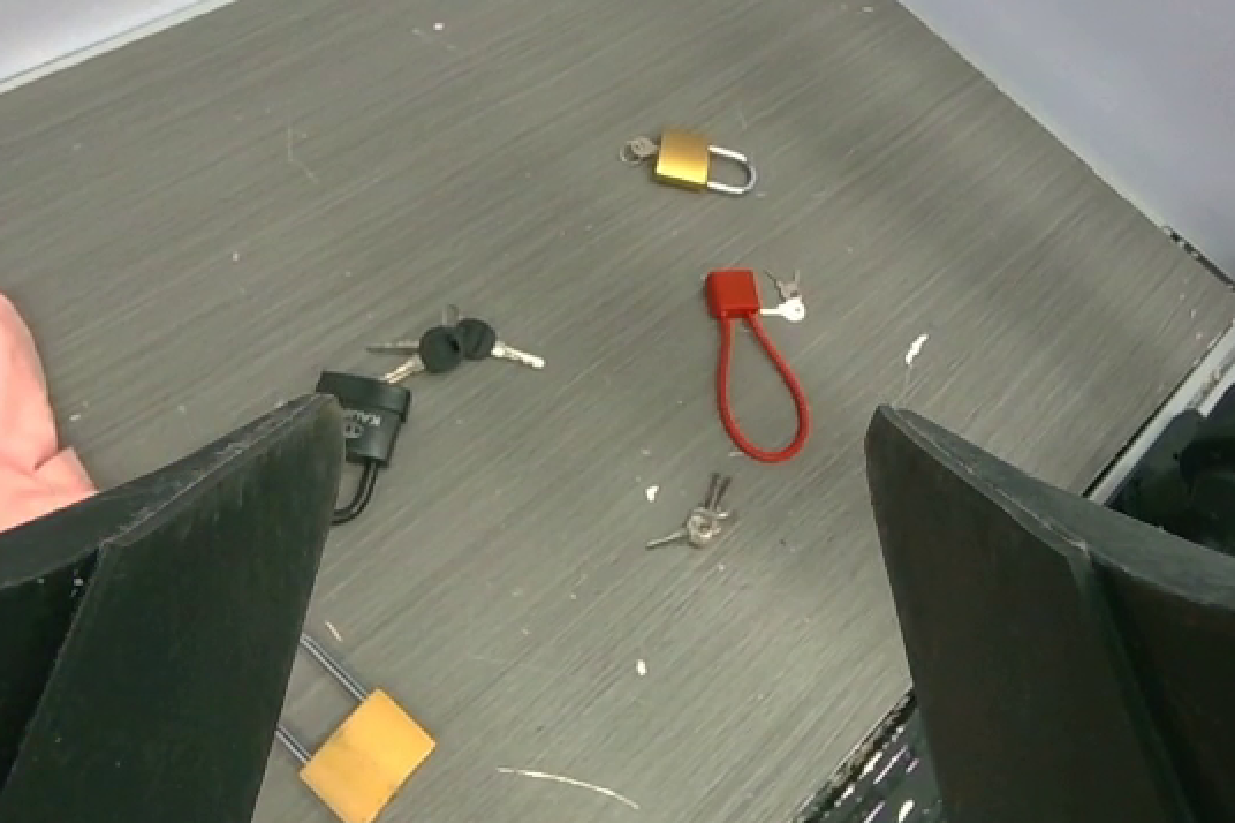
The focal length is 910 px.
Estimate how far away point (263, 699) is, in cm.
11.6
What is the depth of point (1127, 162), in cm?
83.3
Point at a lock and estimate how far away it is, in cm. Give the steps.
Pixel: (685, 157)
Edges: (626, 143), (755, 179)
Apparent size = √((755 - 626)² + (179 - 143)²) = 134 px
Real size ≈ 10.7 cm
Distance from the camera = focal length · real size / apparent size = 910 · 10.7 / 134 = 72.7 cm
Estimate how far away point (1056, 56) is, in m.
0.834
